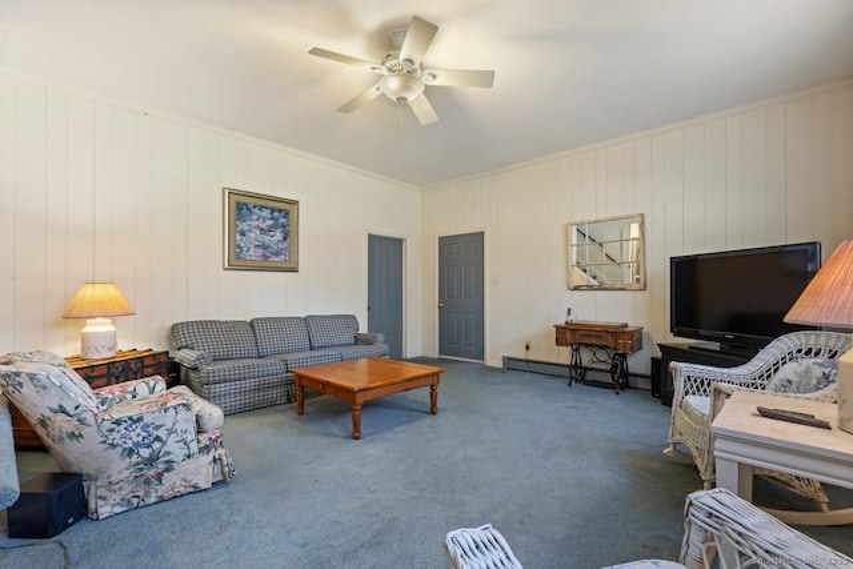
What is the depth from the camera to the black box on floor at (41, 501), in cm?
177.3
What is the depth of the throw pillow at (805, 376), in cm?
205.3
